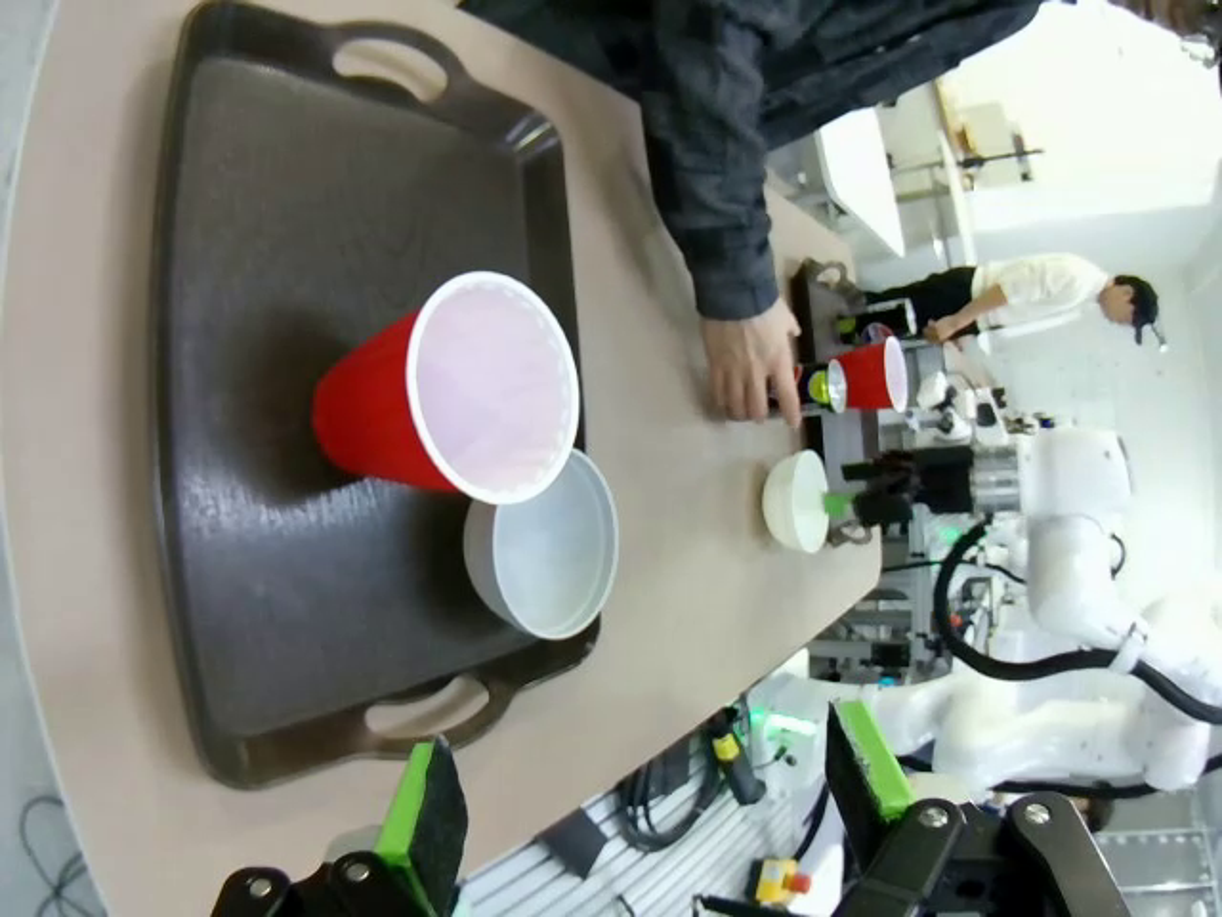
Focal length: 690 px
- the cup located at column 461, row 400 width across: 11.6 cm
